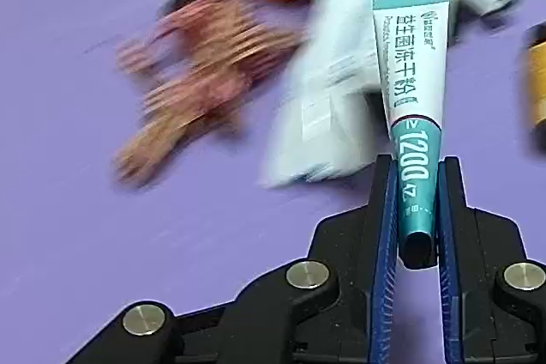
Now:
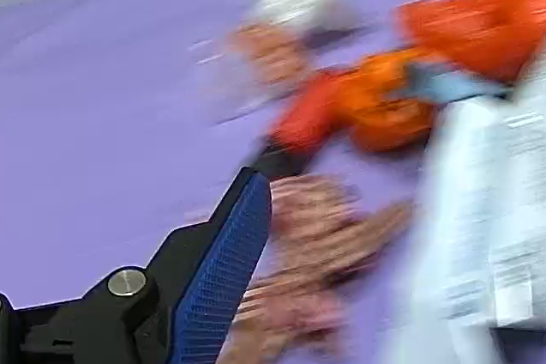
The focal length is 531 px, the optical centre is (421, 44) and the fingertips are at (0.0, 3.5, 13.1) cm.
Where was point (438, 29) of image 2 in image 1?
out of view
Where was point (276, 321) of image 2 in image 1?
[185, 104]
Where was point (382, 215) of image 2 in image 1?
[281, 29]
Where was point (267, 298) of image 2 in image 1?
[178, 88]
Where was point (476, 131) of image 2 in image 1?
out of view
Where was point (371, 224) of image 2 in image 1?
[272, 32]
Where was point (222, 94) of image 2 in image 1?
out of view
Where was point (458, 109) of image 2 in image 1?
out of view
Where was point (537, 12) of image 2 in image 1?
out of view
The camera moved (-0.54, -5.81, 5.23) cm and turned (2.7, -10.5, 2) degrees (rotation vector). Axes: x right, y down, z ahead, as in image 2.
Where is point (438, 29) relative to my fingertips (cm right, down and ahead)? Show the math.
Same point in image 1: out of view, so can't triangulate
Depth by eye ≈ 26.3 cm
Right of the camera = (x − centre x) × depth ÷ focal length = (438 − 421) × 26.3 ÷ 531 = 0.8 cm
Down from the camera = (y − centre y) × depth ÷ focal length = (29 − 44) × 26.3 ÷ 531 = -0.7 cm
Offset = (right, down, depth) − fingertips = (0.8, -0.7, 26.3) − (0.0, 3.5, 13.1) = (0.8, -4.2, 13.2) cm
Between the fingers? no
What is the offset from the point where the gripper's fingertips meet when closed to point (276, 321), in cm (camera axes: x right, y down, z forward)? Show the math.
Same point in image 1: (185, 104)
Lens distortion: too large to triangulate
Depth by eye ≈ 15.7 cm
Right of the camera ≈ -4.9 cm
Down from the camera ≈ 9.4 cm
Offset = (right, down, depth) − fingertips = (-4.9, 9.4, 15.7) − (0.0, 3.5, 13.1) = (-4.9, 5.9, 2.6) cm
Between the fingers? no
